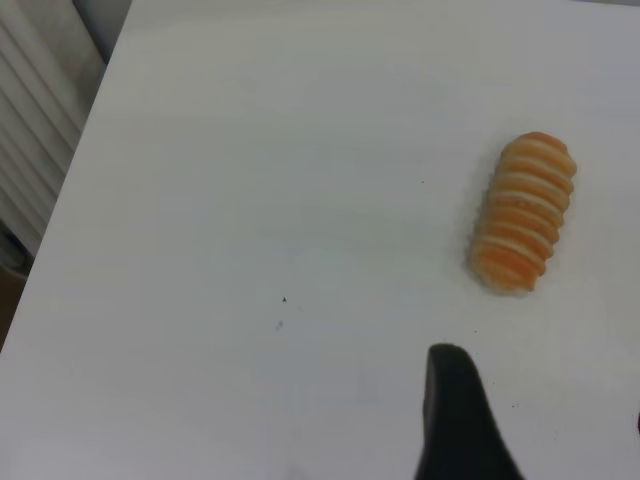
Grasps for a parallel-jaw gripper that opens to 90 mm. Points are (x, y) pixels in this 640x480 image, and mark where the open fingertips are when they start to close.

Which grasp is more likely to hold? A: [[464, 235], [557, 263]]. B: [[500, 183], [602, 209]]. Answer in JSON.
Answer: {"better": "A", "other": "finger_hits_object"}

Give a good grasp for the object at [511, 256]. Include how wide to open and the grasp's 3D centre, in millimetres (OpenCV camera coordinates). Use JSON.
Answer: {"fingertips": [[471, 199], [572, 231]], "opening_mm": 85, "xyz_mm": [162, -26, 512]}

